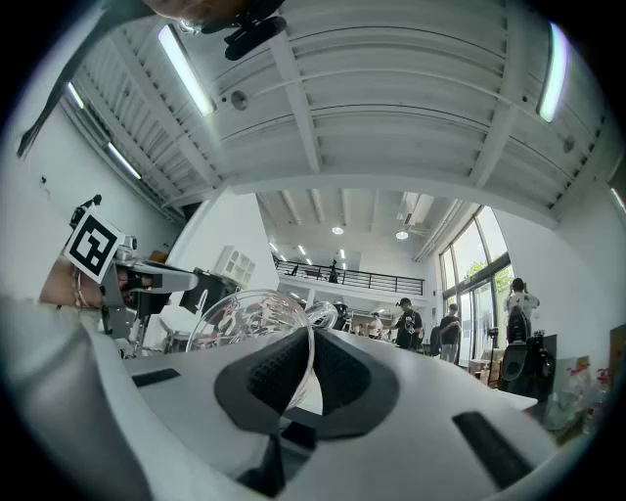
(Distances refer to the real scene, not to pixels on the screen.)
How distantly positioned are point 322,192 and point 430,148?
5649 millimetres

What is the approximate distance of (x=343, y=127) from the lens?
1.260m

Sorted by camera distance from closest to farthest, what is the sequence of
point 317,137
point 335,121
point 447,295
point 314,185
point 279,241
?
1. point 335,121
2. point 317,137
3. point 314,185
4. point 447,295
5. point 279,241

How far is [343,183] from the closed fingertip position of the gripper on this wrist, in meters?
1.825

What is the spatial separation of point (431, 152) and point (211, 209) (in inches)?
120.99

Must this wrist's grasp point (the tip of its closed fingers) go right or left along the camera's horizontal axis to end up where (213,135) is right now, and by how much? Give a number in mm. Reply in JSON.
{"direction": "left", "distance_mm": 1423}

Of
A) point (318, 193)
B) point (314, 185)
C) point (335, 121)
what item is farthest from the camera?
point (318, 193)

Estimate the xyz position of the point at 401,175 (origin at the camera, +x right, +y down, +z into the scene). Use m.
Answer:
(0.965, -0.855, 1.349)

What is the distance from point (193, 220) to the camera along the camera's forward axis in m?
2.472

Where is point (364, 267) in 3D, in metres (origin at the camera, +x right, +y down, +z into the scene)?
(2.632, 0.703, 7.283)

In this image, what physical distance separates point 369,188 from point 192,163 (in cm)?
273.6

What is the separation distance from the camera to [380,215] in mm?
6534

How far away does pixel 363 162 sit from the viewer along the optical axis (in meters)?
1.559

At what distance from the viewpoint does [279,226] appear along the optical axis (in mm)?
8886

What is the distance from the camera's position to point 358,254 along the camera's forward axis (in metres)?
7.808

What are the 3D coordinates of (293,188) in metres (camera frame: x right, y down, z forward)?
(-0.262, -0.902, 1.910)

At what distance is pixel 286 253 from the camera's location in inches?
340.49

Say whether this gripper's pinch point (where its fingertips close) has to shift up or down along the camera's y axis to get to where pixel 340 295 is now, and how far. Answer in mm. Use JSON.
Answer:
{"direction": "down", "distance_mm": 1900}

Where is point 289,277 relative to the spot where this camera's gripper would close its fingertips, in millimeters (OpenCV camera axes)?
(-1259, 1188, 7527)

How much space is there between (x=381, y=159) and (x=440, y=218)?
5.087m

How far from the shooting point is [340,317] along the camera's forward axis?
177.3 centimetres

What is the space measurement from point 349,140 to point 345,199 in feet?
16.472

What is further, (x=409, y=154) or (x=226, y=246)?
(x=226, y=246)

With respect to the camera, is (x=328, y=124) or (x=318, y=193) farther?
(x=318, y=193)

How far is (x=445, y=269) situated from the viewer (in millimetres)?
4955

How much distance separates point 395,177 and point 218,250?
3.386 meters

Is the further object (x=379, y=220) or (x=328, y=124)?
(x=379, y=220)
